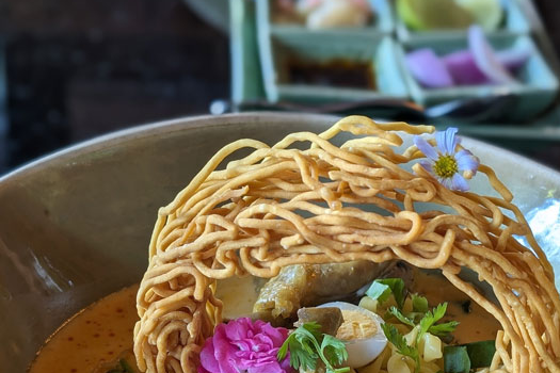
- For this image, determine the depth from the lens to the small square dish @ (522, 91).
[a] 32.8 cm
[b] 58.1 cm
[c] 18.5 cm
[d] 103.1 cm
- [b]
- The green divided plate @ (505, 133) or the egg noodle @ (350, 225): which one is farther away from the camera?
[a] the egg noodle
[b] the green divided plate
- [b]
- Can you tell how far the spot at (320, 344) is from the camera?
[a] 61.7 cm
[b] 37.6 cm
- [b]
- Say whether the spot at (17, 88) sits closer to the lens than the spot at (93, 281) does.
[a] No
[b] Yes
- [a]
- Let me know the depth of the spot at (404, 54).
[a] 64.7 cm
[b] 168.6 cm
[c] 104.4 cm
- [a]
